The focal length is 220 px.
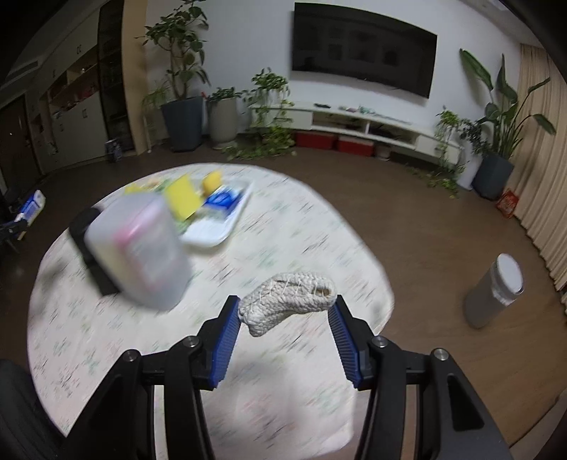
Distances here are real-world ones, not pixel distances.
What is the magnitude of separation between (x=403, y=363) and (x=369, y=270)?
0.259 meters

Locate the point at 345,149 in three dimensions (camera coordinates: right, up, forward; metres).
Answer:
(0.567, 0.896, 1.827)

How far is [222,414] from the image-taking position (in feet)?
0.544

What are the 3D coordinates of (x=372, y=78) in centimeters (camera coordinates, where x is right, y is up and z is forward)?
(79.9, 151.2, 140.5)

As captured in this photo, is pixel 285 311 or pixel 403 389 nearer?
pixel 403 389

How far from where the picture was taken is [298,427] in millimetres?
160

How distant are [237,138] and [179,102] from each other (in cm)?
70.3

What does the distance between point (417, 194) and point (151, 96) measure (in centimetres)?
263.8

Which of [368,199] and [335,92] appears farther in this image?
[335,92]

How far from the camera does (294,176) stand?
1.466 metres

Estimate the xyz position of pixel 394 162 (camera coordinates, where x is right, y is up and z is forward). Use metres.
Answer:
(1.073, 0.812, 1.805)

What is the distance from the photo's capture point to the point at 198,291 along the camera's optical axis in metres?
0.274

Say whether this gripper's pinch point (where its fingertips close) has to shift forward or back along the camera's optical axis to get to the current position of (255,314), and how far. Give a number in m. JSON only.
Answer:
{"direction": "back", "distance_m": 0.028}

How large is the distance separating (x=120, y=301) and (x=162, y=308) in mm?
86

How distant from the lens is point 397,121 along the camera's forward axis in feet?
5.049

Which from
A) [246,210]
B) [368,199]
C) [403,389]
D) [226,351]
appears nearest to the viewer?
[403,389]

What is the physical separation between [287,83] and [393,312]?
200.4 cm

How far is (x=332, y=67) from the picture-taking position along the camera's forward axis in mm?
1410

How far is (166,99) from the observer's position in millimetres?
1576

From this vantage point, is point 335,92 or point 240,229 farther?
point 335,92

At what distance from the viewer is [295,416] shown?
0.556 ft

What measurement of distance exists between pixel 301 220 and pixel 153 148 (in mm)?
2522

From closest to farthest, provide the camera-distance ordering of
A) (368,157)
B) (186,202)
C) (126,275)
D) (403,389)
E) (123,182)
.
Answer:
(403,389)
(126,275)
(186,202)
(123,182)
(368,157)

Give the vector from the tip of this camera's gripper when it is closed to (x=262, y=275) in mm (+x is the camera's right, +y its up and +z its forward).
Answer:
(-31, -4, 168)

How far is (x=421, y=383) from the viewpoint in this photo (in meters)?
0.060

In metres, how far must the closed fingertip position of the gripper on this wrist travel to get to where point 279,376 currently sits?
0.125

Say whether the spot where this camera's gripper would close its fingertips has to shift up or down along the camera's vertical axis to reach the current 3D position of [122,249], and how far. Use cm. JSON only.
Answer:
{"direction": "up", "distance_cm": 3.3}
